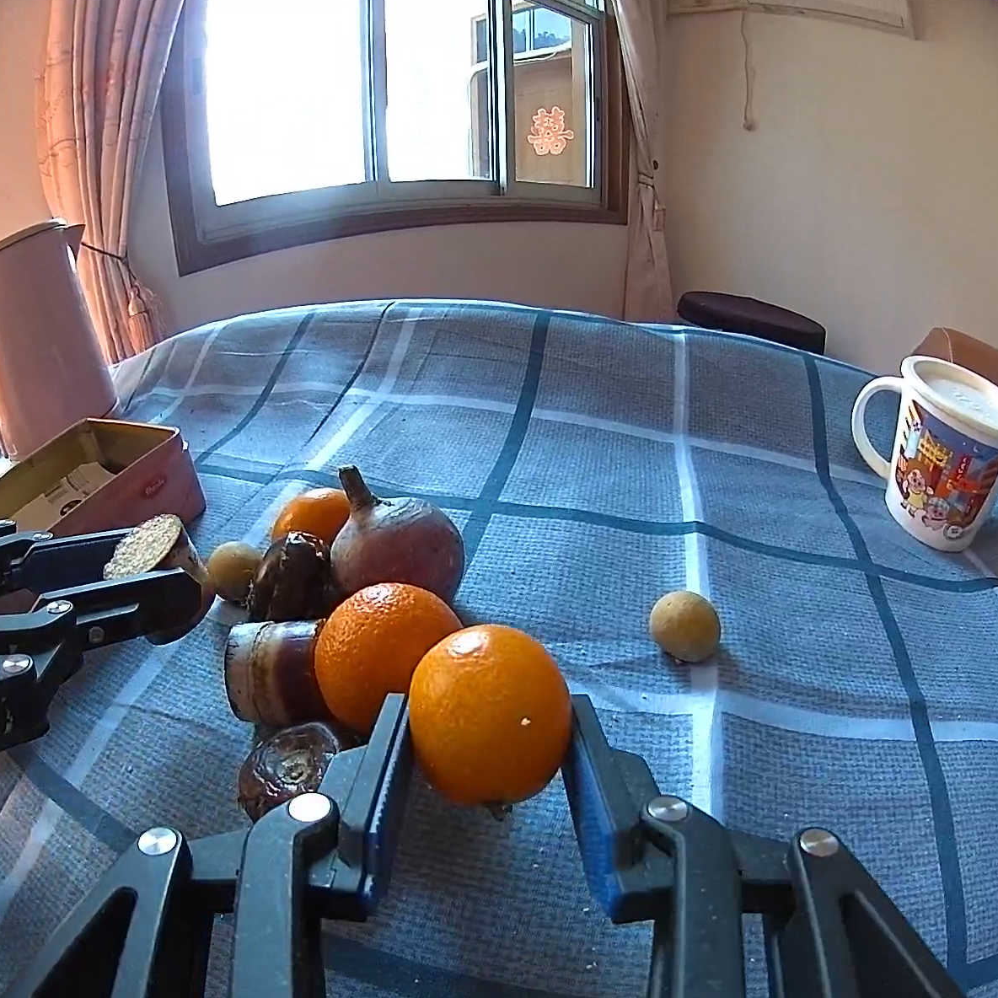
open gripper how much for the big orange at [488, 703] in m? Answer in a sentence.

The physical width of the big orange at [488, 703] comes out to 0.032 m.

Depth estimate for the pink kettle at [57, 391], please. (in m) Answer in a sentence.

The z-distance from the camera to the pink kettle at [57, 391] is 0.332 m.

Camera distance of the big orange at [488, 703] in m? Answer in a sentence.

The distance from the camera to the big orange at [488, 703] is 0.096 m.

